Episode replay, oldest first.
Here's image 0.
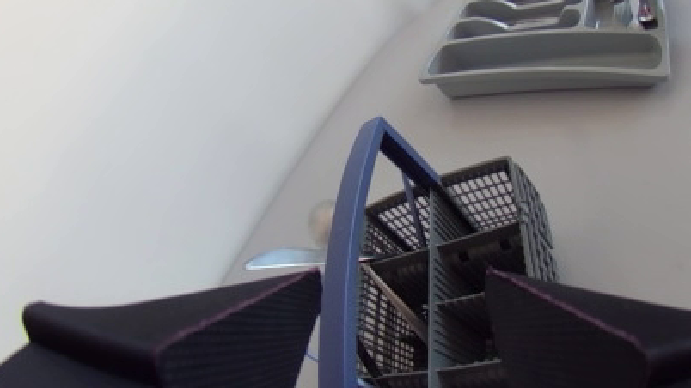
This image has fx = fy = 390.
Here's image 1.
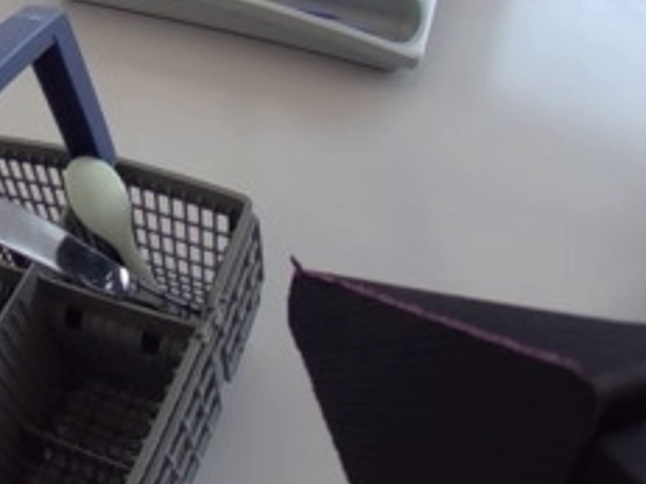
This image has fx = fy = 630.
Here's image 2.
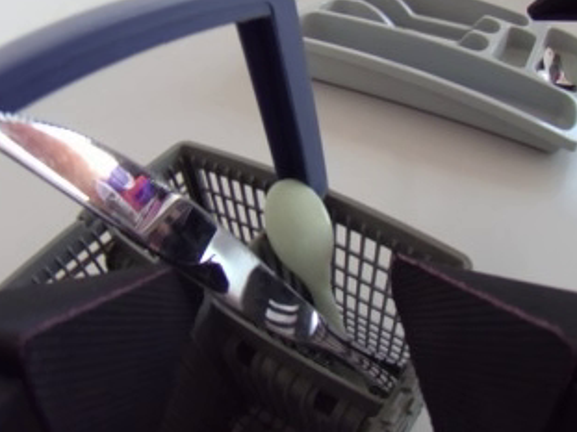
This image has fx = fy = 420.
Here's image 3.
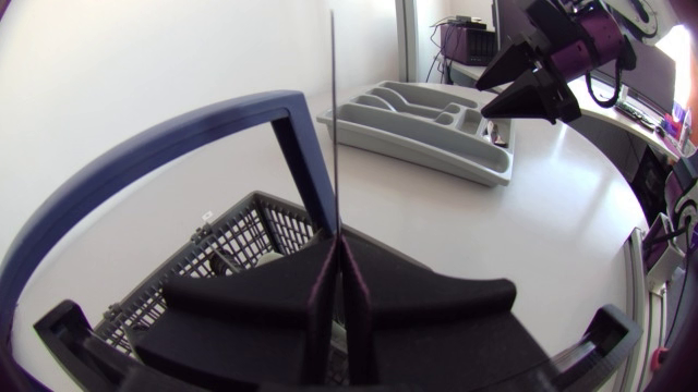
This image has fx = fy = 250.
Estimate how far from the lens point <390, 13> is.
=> The camera is 970mm from point <390, 13>.
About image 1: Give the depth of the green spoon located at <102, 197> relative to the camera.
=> 251mm, roughly.
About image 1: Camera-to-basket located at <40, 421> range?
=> 278mm from the camera.
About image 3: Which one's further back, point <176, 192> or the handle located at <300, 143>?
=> Point <176, 192> is further away.
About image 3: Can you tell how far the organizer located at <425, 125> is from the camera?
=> 418mm from the camera.
